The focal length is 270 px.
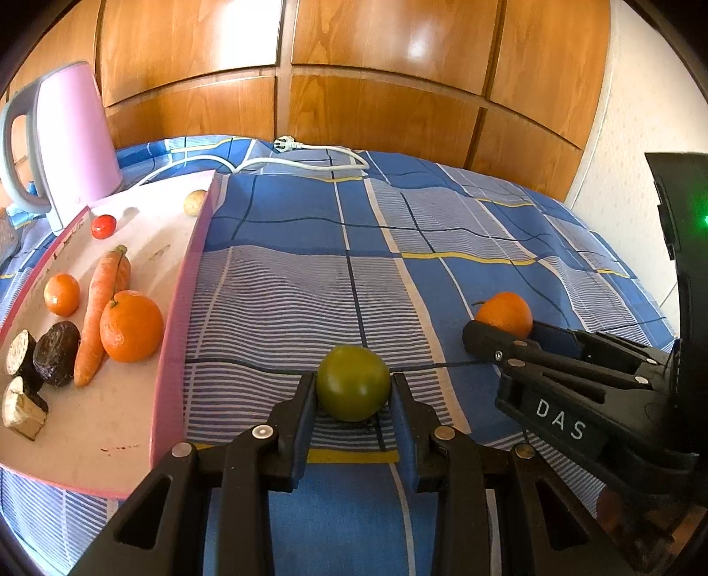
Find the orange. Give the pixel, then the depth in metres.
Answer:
(505,313), 0.140 metres

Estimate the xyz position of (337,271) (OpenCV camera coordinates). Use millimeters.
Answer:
(-10, -26, 195)

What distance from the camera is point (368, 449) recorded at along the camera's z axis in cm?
10.6

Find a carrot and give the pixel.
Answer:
(100, 310)

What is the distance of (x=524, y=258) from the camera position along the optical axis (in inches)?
9.94

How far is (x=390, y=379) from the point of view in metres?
0.11

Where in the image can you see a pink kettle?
(75, 142)

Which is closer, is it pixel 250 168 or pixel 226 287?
pixel 226 287

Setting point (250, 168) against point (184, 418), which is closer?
point (184, 418)

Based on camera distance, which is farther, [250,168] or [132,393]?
[250,168]

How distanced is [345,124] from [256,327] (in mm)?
429

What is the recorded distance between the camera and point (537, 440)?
111 mm

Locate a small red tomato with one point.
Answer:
(103, 226)

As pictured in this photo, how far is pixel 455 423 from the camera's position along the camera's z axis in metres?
0.12

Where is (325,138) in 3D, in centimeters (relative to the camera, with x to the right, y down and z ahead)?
(-4.6, -30.7, 42.1)

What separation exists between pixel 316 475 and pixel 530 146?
28.23 inches

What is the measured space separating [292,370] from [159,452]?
0.08m

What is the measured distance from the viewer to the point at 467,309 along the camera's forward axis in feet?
0.60

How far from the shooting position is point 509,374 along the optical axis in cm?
8.1

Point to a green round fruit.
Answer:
[353, 390]

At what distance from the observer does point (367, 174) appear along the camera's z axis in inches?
13.96

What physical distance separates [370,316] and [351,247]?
0.255ft
